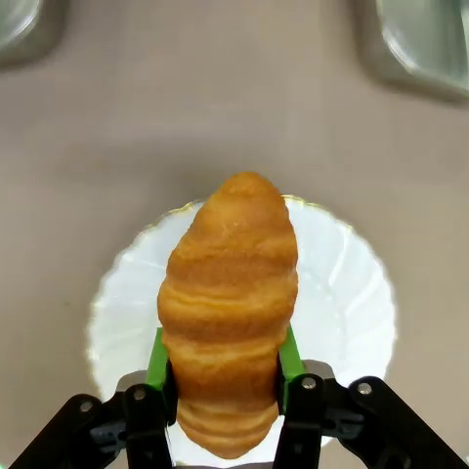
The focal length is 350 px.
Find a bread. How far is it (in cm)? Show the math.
Position in the image: (229, 288)
Edges: (158, 303), (288, 323)
Size in pixels = √((288 − 158)² + (323 − 303)²) = 132 px
Actual size ≈ 4.6 cm
Depth = focal length × actual size ÷ size in pixels = 350 × 4.6 ÷ 132 = 12.2 cm
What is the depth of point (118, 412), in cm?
9.9
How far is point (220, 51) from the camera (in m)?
0.21
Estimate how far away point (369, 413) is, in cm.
8.4
